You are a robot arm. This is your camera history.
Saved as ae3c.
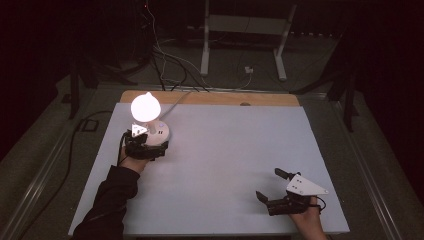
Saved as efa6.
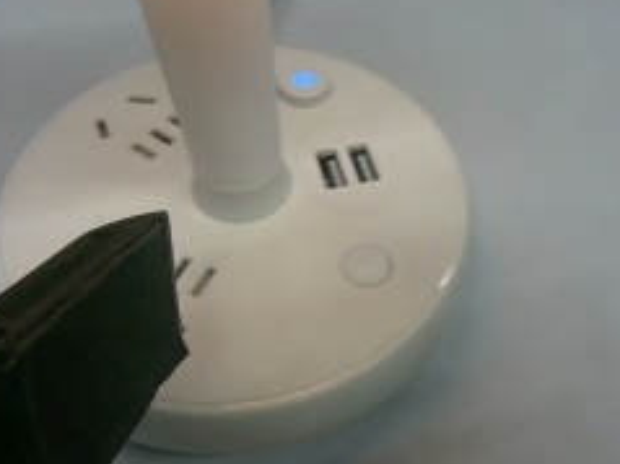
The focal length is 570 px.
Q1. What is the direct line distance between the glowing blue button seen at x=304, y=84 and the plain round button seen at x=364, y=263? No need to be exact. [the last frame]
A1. Just about 6 centimetres.

